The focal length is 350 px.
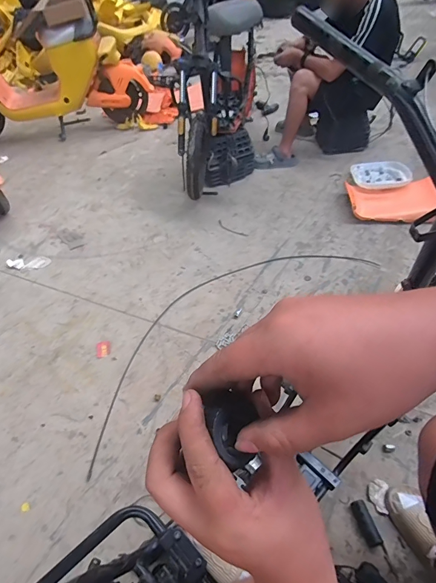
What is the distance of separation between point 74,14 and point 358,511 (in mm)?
2871

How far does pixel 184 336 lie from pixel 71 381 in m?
0.426

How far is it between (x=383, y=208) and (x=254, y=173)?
2.423ft

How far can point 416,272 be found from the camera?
51.5cm

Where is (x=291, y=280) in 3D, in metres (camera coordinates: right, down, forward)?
(0.302, -0.037, 1.501)

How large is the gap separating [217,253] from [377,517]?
45.81 inches

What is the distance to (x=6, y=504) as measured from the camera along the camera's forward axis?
89.1 centimetres

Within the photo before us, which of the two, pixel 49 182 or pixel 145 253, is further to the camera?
pixel 49 182

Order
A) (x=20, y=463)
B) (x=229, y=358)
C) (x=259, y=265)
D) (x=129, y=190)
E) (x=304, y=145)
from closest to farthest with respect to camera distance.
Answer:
1. (x=229, y=358)
2. (x=20, y=463)
3. (x=259, y=265)
4. (x=129, y=190)
5. (x=304, y=145)

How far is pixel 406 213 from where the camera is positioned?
5.574 ft

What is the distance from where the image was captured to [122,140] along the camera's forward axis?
8.719 feet

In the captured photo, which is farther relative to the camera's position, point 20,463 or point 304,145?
point 304,145

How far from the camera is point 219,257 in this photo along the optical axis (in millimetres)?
1638

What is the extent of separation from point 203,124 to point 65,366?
1.203 metres

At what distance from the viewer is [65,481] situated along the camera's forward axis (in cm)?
92.4

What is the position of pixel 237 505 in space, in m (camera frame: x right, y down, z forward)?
(0.011, 0.125, 0.194)

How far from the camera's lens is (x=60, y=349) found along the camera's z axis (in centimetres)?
127.7

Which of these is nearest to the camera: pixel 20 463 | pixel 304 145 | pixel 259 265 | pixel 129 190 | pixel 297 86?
pixel 20 463

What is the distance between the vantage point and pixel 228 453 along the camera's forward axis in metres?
0.212

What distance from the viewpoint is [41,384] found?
45.46 inches

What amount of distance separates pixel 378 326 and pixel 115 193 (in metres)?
2.087

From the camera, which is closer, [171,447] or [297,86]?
[171,447]

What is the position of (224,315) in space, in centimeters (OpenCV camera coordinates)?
(2.4, 10.0, 136.6)
